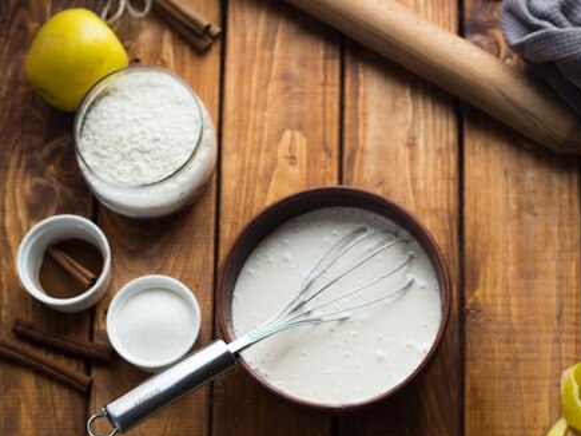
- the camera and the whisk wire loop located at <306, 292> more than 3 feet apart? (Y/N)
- Y.
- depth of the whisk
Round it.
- 4 feet.
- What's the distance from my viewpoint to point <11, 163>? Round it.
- 4 feet.
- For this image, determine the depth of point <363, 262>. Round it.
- 4 feet.
